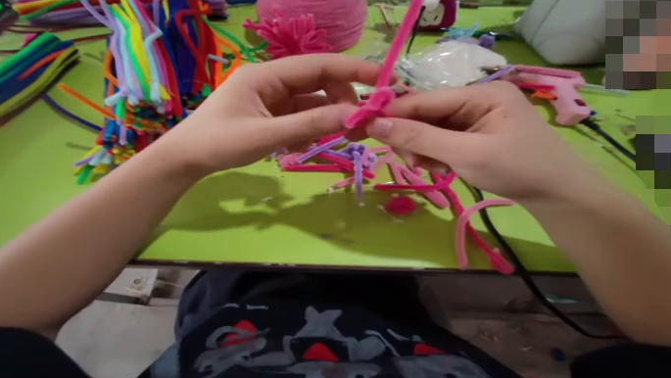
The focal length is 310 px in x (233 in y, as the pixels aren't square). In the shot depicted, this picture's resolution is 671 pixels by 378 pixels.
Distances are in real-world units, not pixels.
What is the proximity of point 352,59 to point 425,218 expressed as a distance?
0.180 metres

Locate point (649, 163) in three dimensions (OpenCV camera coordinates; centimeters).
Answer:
(30.9, -3.2, 34.2)

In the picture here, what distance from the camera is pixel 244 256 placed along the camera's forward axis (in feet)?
0.796

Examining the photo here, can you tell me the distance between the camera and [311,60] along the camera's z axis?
17.3 cm

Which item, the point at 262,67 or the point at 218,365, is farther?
the point at 218,365

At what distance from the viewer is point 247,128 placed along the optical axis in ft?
0.549

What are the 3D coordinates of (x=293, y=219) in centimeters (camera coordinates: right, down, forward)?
(-3.8, 3.6, 26.9)

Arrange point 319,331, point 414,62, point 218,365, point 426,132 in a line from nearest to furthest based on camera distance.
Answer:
point 426,132 → point 218,365 → point 319,331 → point 414,62

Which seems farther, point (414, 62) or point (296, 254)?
point (414, 62)

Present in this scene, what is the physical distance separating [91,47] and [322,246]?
1.718 feet

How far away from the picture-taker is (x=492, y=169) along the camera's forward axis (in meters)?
0.168

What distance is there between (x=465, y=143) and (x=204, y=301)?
0.390 metres

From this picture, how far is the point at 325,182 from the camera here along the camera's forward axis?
30.1 cm

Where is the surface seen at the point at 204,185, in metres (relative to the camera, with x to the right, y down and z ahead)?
(-0.129, -0.005, 0.291)

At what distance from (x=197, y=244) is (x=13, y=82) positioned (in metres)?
0.354

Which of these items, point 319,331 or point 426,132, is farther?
point 319,331

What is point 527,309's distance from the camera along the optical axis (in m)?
1.083

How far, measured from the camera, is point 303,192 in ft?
0.952

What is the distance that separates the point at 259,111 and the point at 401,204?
0.171m

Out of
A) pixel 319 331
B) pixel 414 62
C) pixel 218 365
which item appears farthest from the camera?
pixel 414 62

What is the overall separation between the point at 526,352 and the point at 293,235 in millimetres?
1142

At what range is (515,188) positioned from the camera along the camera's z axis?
6.75 inches

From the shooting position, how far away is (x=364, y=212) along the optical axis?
0.915ft
